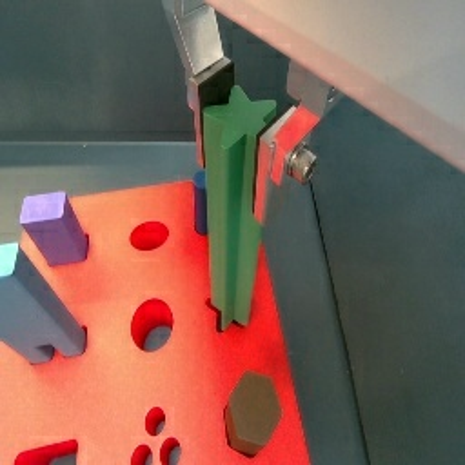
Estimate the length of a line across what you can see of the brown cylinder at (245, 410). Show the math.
Actual size ~ 3.1 cm
Edges: (227, 401), (277, 426)
Size in the image = sqrt((277 - 227)**2 + (426 - 401)**2) = 56 px
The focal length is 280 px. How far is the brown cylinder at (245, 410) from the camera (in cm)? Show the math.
Depth = focal length * actual size / size in the image = 280 * 3.1 / 56 = 15.5 cm
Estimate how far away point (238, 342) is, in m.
0.24
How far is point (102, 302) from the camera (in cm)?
24.6
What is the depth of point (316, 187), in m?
0.37
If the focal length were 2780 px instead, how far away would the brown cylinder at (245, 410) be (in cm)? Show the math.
Depth = focal length * actual size / size in the image = 2780 * 3.1 / 56 = 153.9 cm
